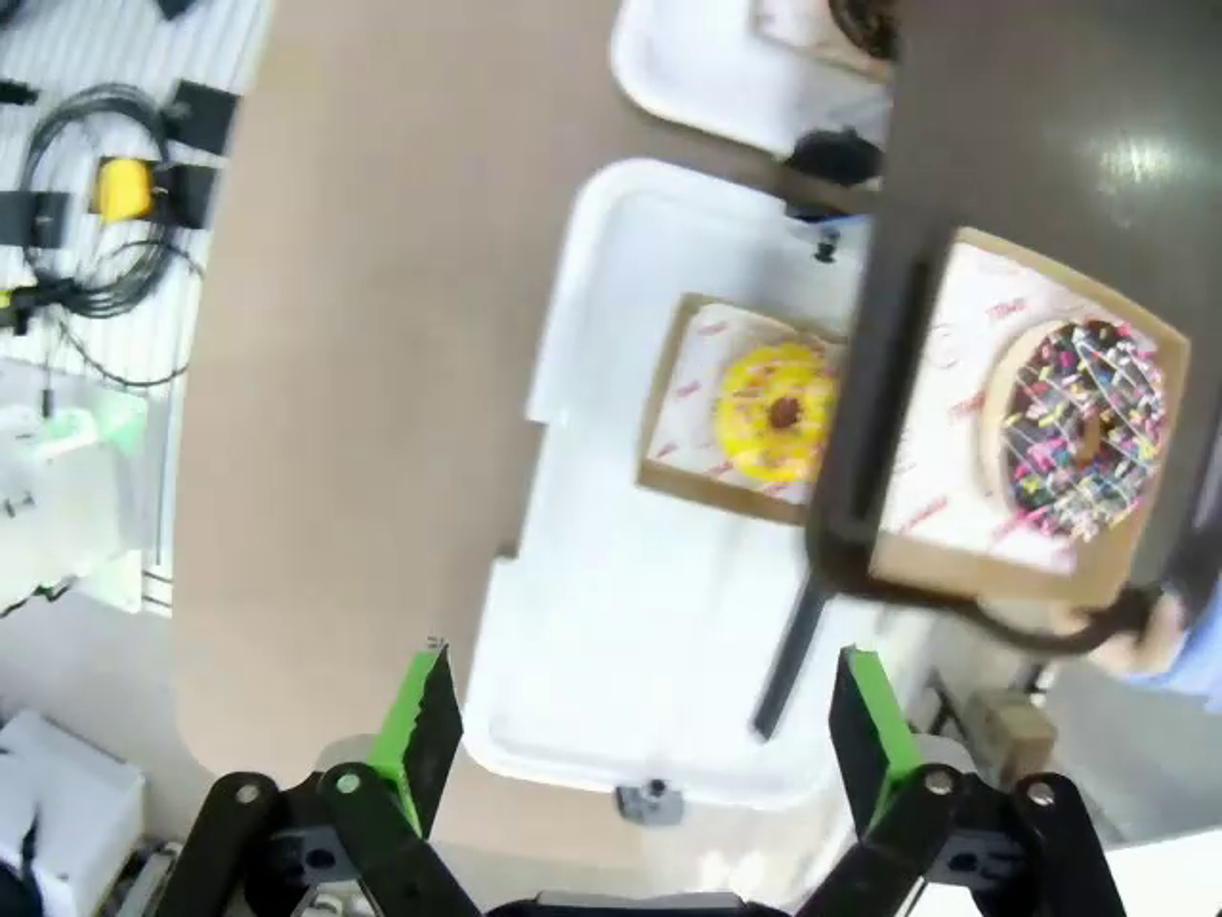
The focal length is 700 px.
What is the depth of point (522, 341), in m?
0.455
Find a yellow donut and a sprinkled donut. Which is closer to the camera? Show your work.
Yellow donut: pixel (778, 392), depth ≈ 44.2 cm
Sprinkled donut: pixel (1079, 430), depth ≈ 23.9 cm
Comparison: 23.9 < 44.2
Answer: sprinkled donut
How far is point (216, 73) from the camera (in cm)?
50.0
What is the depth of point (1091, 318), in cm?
22.7
